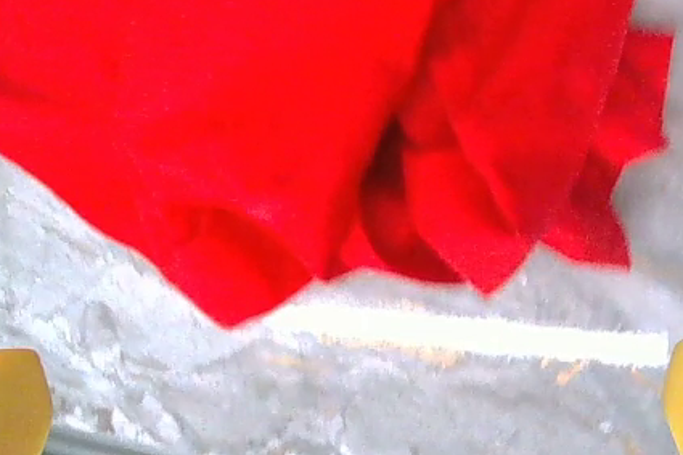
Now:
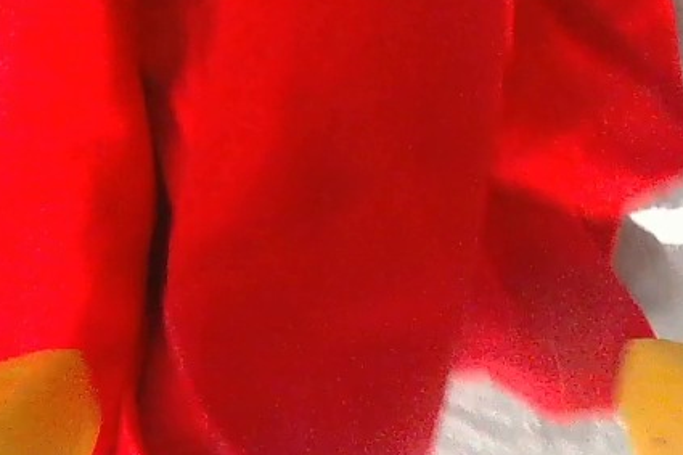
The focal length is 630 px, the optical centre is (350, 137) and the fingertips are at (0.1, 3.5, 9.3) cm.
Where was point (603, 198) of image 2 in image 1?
[623, 158]
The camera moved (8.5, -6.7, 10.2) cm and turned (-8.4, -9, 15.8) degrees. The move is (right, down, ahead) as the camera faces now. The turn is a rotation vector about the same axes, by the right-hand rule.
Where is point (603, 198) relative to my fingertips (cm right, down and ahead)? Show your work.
Same point in image 1: (623, 158)
Lens distortion: small
With the camera's turn undone = (623, 158) rotated by (8.4, 9, -15.8) degrees = (736, -34)
Parallax in y = -34 - 198 = -232 px
Pixels from centre = -34 - 137 = -171 px
Depth = (focal length * move down - pixels from centre * move ahead) / parallax = (630 * (-6.7) - (-171) * 10.2) / (-232) = (-4221 - (-1744.2)) / (-232) = -2476.8 / (-232) = 10.7 cm
Right of the camera = (x - centre x) * depth / focal length = (603 - 350) * 10.7 / 630 = 4.3 cm
Down from the camera = (y - centre y) * depth / focal length = (198 - 137) * 10.7 / 630 = 1.0 cm
Offset = (right, down, depth) - fingertips = (4.3, 1.0, 10.7) - (0.1, 3.5, 9.3) = (4.2, -2.5, 1.4) cm
Would the fingertips close on that exact spot? no
